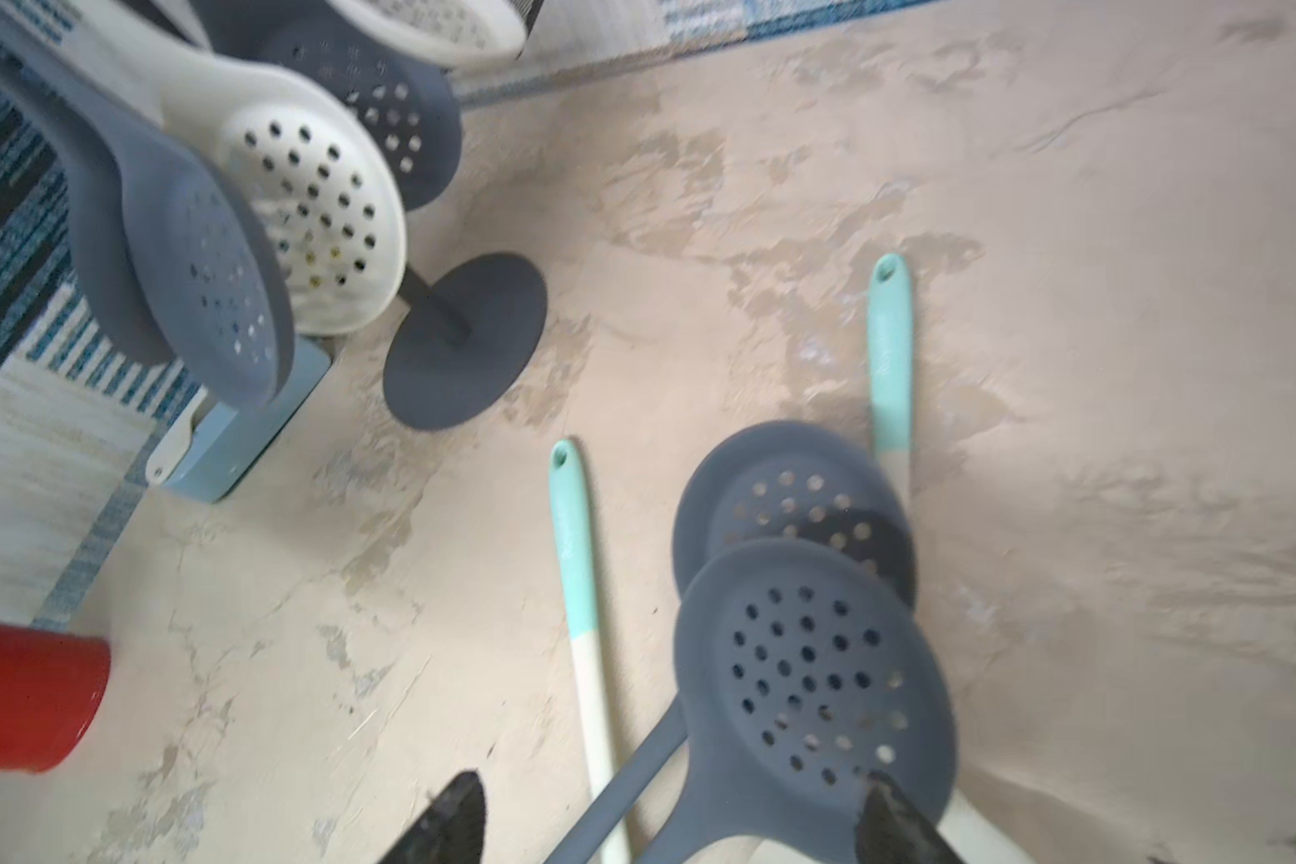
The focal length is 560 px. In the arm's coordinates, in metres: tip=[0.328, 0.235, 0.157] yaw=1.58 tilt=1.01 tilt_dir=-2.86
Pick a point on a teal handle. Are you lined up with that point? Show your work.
Teal handle: at (566, 476)
Going straight down, the gripper lands at: (813, 817)
Gap right in the image ~ -0.115 m
Gap up in the image ~ 0.150 m
Image right, in the arm's axes = (cos(yaw), sin(yaw)) = (cos(1.58), sin(1.58)) = (-0.009, 1.000)
Image up, in the arm's axes = (-sin(yaw), cos(yaw)) = (-1.000, -0.009)
Move = gap right * image right + gap up * image up = -0.115 * (-0.009, 1.000) + 0.150 * (-1.000, -0.009) = (-0.149, -0.116) m
Goal = tip + move = (0.328, 0.235) + (-0.149, -0.116) = (0.179, 0.119) m
Length of the move = sqrt((-0.149)**2 + (-0.116)**2) = 0.189 m
Lined up (within 0.02 m)? 0.189 >= 0.02, so no
